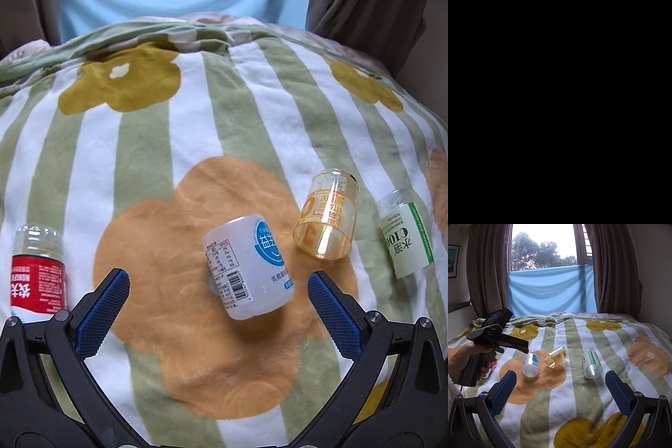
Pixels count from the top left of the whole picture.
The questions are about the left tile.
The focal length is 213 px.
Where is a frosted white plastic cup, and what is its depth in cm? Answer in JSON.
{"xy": [249, 265], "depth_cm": 15.6}
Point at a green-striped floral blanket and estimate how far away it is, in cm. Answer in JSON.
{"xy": [185, 145], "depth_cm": 26.3}
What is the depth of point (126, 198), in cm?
22.5
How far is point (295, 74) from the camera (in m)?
0.332
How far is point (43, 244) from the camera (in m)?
0.148
